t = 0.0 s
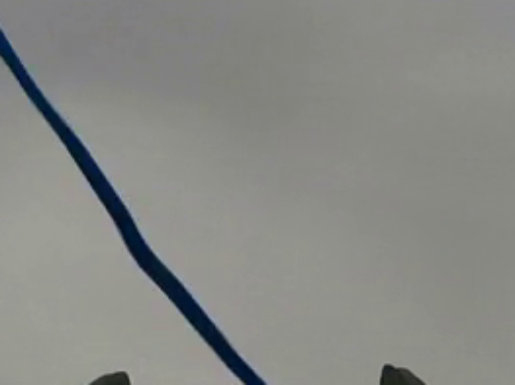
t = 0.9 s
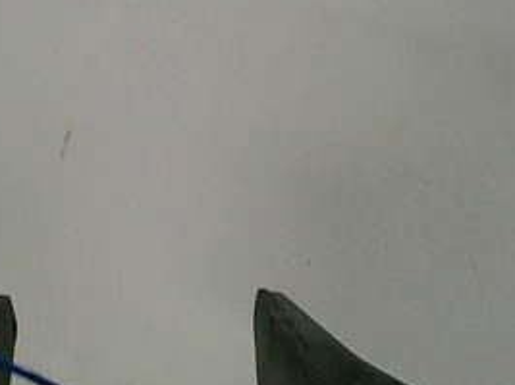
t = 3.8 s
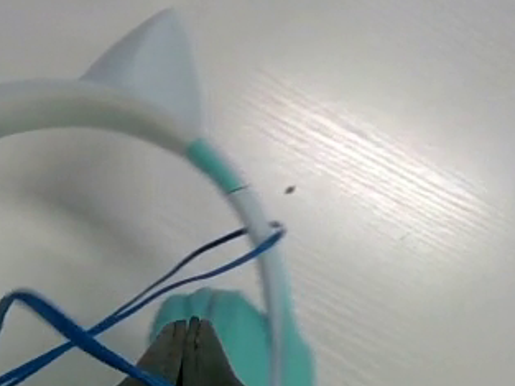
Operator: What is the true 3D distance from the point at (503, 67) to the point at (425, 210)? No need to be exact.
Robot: approximately 93 mm
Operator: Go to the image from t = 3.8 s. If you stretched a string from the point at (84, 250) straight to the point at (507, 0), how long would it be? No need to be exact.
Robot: approximately 275 mm
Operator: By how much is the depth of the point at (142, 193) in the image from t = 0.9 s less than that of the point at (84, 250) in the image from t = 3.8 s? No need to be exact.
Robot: 54 mm
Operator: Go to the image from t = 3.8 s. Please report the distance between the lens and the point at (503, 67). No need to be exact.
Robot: approximately 383 mm
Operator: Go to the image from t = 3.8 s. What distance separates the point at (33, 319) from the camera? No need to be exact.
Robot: approximately 331 mm
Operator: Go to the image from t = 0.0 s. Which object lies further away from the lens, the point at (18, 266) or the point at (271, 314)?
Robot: the point at (18, 266)
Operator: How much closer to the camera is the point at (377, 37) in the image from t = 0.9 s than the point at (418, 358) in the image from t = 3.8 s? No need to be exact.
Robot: 104 mm
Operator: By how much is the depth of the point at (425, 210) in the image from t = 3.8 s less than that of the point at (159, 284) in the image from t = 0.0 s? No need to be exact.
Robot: 63 mm
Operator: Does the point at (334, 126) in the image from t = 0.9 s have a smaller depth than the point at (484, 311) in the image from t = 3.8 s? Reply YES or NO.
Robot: YES
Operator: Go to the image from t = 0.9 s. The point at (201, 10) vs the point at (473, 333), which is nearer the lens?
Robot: the point at (473, 333)
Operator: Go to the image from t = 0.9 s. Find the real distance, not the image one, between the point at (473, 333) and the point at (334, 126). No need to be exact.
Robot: approximately 79 mm
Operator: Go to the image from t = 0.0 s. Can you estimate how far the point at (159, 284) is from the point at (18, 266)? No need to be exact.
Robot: approximately 108 mm
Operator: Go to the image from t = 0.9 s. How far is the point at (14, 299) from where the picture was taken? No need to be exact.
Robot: approximately 303 mm
